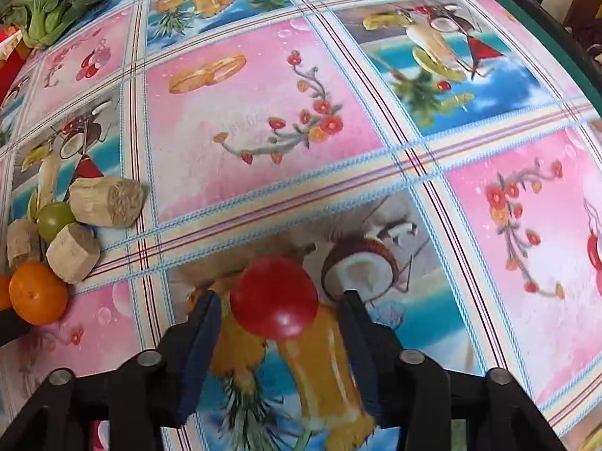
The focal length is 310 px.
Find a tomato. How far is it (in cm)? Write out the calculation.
Pixel: (273, 298)
Edge pixels: (239, 277), (312, 321)
Size in pixels = sqrt((312 - 239)^2 + (321 - 277)^2) = 85 px
True size ≈ 3.1 cm
Depth = focal length * true size / size in pixels = 310 * 3.1 / 85 = 11.3 cm
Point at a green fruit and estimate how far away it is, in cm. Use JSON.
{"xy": [53, 217], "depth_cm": 14.4}
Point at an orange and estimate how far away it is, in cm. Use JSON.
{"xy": [38, 295], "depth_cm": 12.4}
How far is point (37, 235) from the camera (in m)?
0.16
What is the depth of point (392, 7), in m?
0.19
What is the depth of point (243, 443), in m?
0.11
